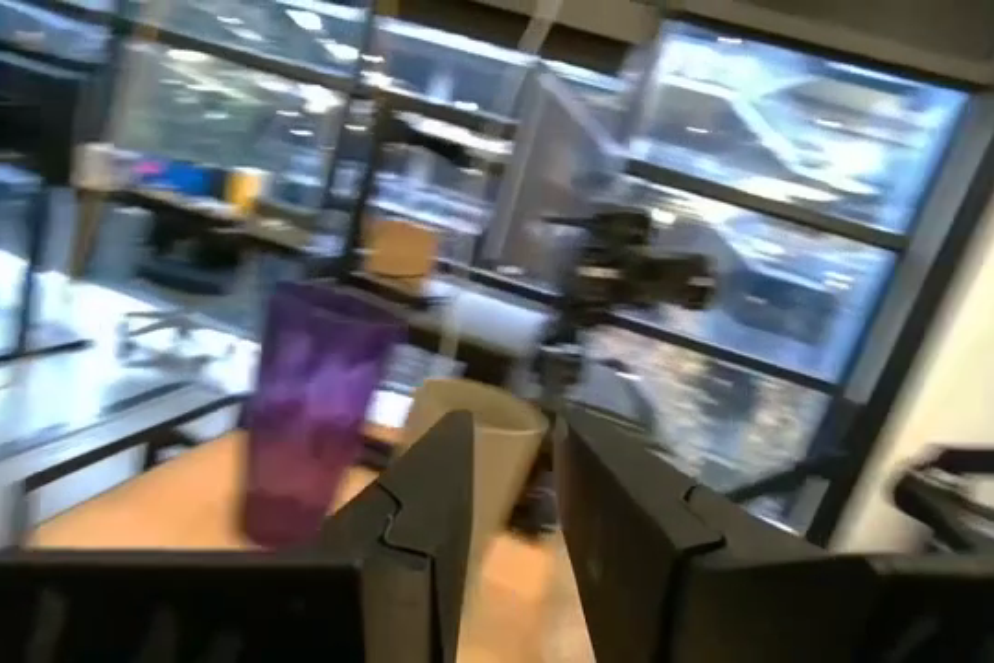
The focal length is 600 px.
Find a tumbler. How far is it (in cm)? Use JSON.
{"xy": [312, 415], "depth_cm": 34.5}
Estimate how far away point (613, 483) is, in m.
0.075
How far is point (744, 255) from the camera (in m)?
3.282
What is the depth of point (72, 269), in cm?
334.1
